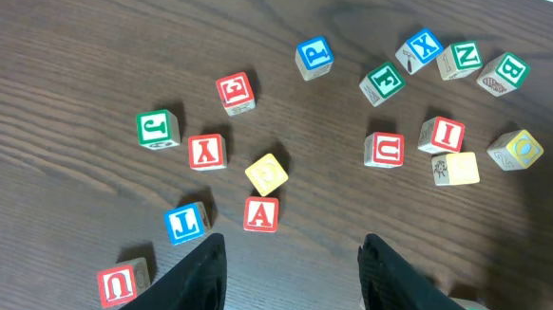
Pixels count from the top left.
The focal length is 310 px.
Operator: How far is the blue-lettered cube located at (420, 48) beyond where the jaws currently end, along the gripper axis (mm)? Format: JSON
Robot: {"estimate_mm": 254}
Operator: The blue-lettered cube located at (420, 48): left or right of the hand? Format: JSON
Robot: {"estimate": "right"}
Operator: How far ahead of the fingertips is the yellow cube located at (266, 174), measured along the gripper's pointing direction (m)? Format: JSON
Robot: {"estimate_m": 0.172}
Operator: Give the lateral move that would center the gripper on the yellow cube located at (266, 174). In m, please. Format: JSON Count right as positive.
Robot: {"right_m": -0.022}
